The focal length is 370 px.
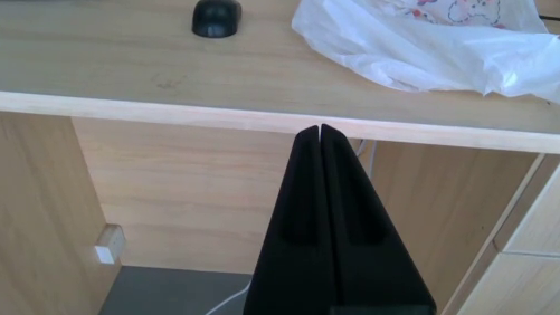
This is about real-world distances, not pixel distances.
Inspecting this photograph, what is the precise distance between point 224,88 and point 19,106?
165mm

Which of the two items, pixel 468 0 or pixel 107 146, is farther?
pixel 107 146

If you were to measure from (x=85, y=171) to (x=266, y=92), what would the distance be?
0.832 metres

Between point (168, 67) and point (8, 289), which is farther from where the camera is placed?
point (8, 289)

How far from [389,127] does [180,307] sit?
1073 millimetres

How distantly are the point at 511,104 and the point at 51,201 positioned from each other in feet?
3.012

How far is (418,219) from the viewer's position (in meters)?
0.574

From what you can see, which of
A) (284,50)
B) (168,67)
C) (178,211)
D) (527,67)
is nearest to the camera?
(527,67)

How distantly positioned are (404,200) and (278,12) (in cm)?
38.8

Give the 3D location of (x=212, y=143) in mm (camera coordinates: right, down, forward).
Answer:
(-166, -35, 906)

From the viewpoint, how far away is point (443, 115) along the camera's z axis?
29.2cm

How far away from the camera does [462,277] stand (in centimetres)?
42.3

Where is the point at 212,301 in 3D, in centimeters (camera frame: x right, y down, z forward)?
(-21.2, 45.2, 116.4)

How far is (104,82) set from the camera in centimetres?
31.6

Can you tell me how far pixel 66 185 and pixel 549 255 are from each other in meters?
0.957

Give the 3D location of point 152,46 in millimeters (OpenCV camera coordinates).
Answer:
(-134, -117, 383)

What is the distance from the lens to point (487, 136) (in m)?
0.282

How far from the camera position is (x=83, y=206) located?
979 mm

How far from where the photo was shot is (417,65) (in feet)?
0.992

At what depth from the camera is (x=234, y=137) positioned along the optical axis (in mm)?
893

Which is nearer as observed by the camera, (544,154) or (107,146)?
(544,154)

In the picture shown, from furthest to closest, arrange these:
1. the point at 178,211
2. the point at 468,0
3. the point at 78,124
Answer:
the point at 178,211
the point at 78,124
the point at 468,0

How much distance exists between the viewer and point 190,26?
434mm
